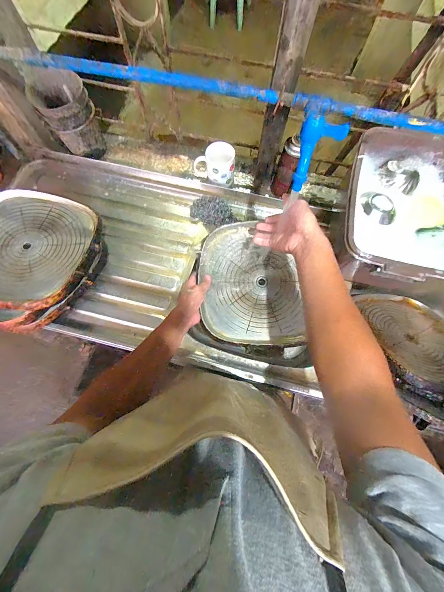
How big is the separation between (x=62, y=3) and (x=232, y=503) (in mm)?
1790

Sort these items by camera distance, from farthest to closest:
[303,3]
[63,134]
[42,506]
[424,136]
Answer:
[63,134] → [424,136] → [303,3] → [42,506]

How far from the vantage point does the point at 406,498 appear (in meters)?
0.21

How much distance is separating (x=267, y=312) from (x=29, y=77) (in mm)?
817

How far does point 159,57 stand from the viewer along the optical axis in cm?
61.8

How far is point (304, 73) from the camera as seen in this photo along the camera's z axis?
57.2cm

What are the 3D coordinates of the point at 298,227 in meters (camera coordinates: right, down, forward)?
(0.136, -0.122, 0.451)

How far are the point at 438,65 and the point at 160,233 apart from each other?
0.72m

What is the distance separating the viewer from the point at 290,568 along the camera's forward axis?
15.8 cm

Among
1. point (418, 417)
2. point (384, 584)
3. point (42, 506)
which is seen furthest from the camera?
point (418, 417)

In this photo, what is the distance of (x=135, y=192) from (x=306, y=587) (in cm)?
84.3

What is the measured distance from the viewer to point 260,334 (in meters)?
0.59

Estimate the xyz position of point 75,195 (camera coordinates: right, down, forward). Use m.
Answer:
(-0.438, -0.300, 0.763)

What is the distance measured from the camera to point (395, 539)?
0.19m

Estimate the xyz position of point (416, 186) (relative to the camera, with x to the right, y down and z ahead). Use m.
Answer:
(0.442, -0.249, 0.582)

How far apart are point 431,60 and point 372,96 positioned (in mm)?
108

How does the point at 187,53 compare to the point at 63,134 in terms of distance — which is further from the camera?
the point at 63,134

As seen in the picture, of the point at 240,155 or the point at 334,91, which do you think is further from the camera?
the point at 240,155

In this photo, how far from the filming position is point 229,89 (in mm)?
486

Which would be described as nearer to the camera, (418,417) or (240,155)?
(418,417)

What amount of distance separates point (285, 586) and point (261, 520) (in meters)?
0.04

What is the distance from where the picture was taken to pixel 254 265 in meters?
0.64

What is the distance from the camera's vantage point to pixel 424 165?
1.932ft
